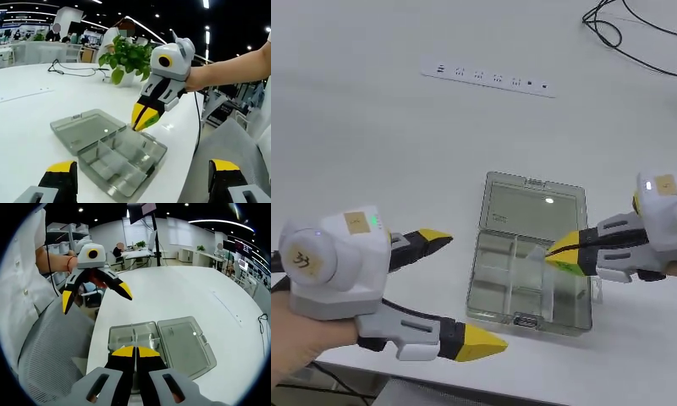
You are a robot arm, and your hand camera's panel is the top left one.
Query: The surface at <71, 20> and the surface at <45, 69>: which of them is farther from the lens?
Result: The surface at <71, 20>
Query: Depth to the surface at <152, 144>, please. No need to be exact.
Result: 27 cm
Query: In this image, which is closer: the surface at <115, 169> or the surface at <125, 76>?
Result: The surface at <115, 169>
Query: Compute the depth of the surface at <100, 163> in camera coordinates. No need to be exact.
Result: 22 cm
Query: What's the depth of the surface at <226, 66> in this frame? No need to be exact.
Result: 25 cm
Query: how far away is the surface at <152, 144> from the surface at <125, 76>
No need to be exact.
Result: 51 cm
